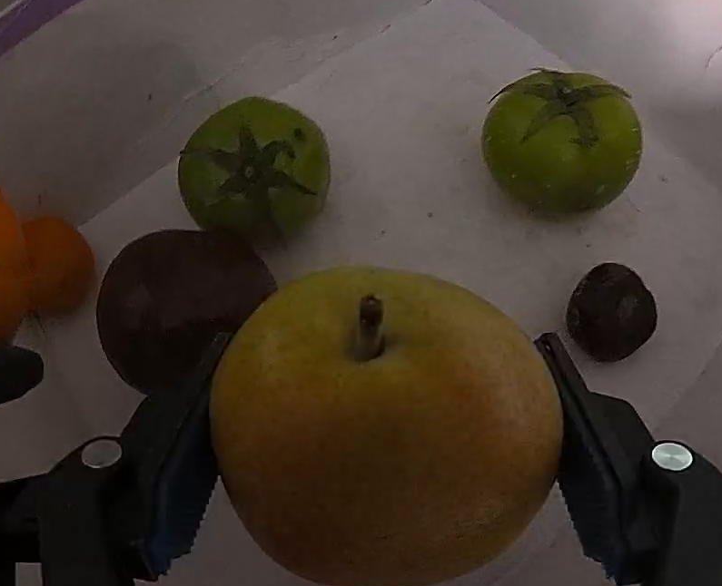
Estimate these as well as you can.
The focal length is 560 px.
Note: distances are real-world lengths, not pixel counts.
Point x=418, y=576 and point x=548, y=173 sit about 15.6 centimeters from each other.
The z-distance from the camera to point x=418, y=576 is 7.9 centimeters.
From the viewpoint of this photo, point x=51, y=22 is 16.2 centimeters away.
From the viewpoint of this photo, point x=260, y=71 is 25.2 centimeters away.
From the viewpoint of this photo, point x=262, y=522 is 8.0 centimeters away.
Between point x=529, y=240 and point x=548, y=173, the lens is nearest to point x=548, y=173.
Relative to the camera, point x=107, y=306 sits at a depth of 17.6 centimeters.
